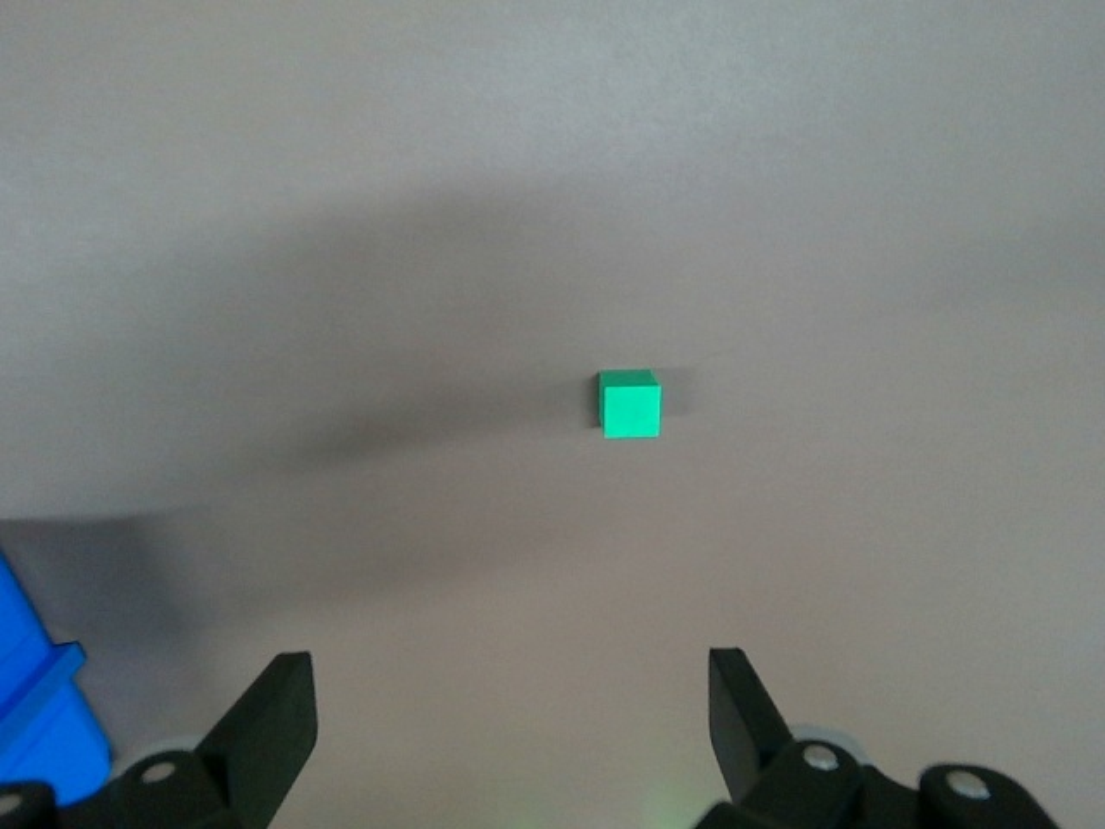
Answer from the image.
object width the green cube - 1.5 inches
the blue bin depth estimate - 19.3 inches
